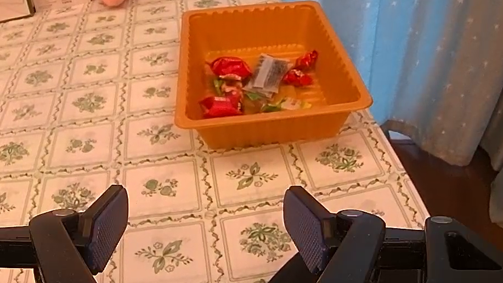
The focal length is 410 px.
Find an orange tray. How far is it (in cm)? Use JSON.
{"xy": [339, 51], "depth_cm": 51.2}
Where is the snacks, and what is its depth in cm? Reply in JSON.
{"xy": [269, 75], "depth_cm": 55.5}
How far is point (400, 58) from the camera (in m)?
1.244
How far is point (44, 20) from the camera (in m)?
0.832
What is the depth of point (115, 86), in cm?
61.1
